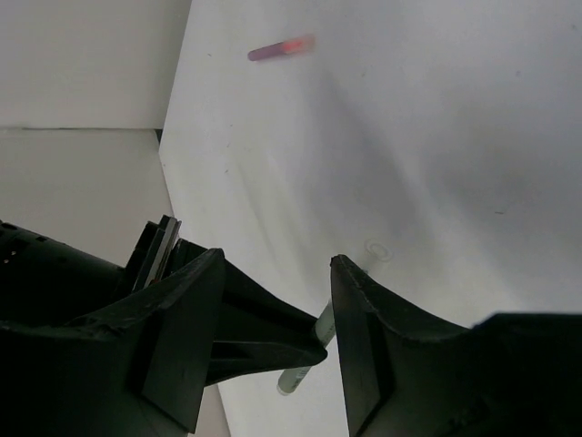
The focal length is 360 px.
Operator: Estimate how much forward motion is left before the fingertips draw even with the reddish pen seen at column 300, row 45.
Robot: Something like 26.2 centimeters.
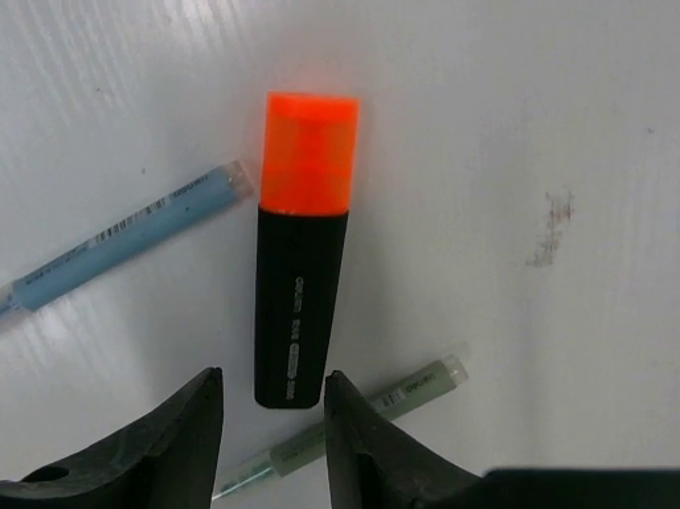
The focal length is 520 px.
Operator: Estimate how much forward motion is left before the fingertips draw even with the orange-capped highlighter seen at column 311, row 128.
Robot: Something like 5.0 centimeters.
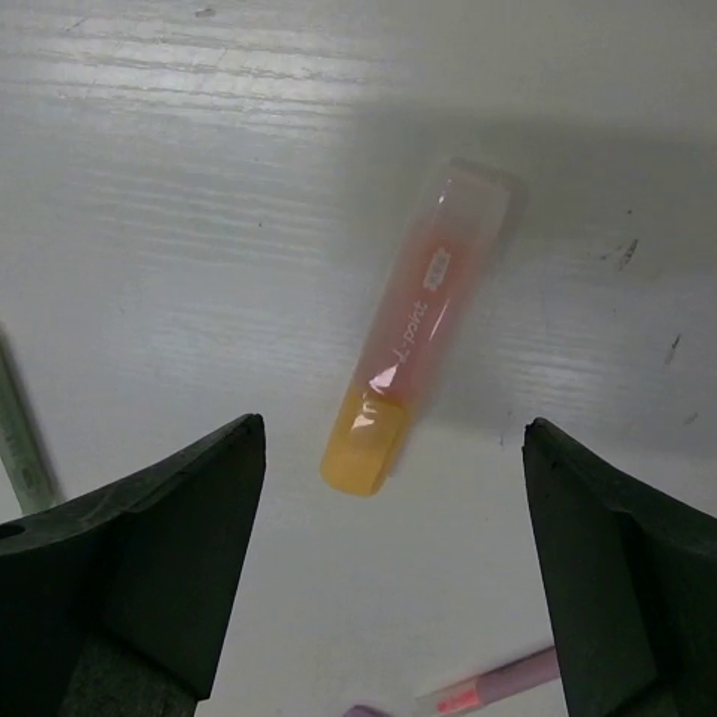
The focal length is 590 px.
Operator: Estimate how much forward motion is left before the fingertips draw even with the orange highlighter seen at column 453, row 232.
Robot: Something like 5.5 centimeters.
